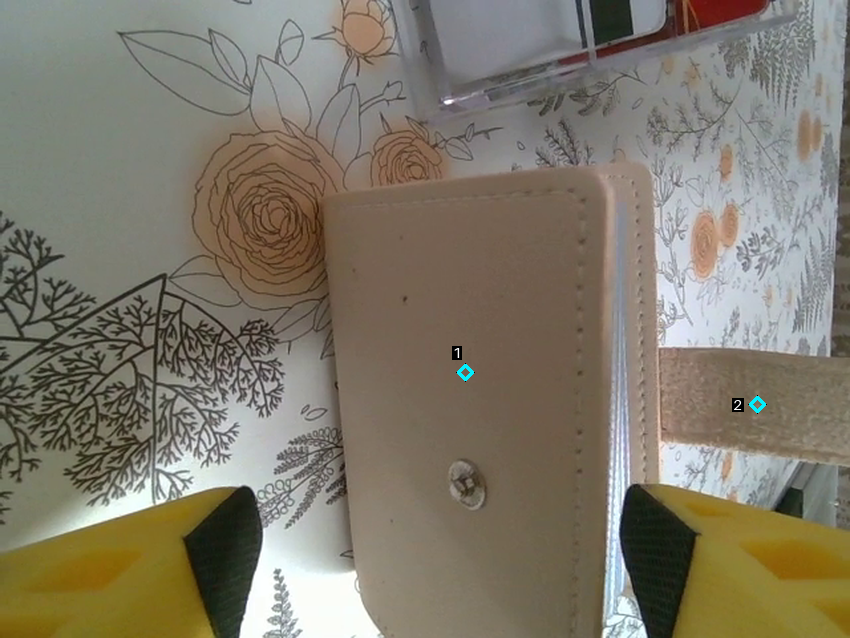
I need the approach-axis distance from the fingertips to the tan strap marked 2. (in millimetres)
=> The tan strap marked 2 is 15 mm ahead.
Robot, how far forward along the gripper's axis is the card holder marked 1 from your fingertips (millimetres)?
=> About 13 mm along the axis.
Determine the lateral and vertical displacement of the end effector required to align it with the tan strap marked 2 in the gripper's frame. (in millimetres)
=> Move 63 mm to the right and 13 mm up.
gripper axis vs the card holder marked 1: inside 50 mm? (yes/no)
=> yes
